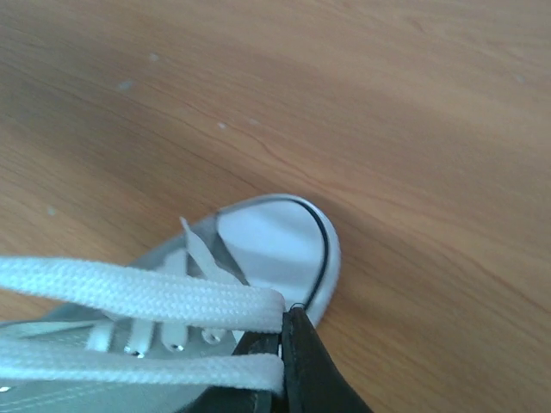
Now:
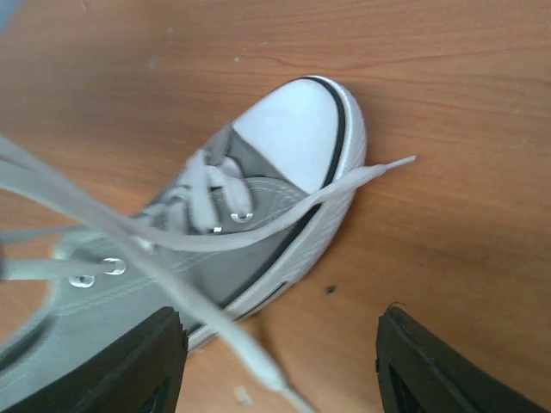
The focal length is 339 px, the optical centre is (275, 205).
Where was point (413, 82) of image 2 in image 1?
[382, 222]
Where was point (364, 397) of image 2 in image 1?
out of view
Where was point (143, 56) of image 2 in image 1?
[114, 71]
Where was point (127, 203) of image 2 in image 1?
[57, 244]
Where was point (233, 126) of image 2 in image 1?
[218, 226]
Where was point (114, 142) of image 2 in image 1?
[55, 161]
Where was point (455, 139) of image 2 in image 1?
[405, 292]
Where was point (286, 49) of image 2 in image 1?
[274, 137]
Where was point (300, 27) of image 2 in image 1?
[292, 121]
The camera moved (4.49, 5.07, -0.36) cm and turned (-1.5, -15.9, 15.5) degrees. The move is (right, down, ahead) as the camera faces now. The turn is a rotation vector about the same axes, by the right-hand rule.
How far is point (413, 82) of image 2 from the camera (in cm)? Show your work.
Match in image 1: (382, 222)
Lens distortion: small
Corrected for the turn = (382, 222) rotated by (1.5, 15.9, -15.5) degrees = (497, 168)
Parallax in y = 168 − 82 = 86 px
Pixels from centre = 168 − 205 = -37 px
Depth = (focal length × move down − pixels from centre × move ahead) / parallax = (339 × 5.07 − (-37) × (-0.36)) / 86 = (1718.73 − 13.32) / 86 = 1705.41 / 86 = 19.8 cm
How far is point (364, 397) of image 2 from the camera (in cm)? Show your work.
Match in image 1: out of view, so can't triangulate
Depth by eye ≈ 14.7 cm
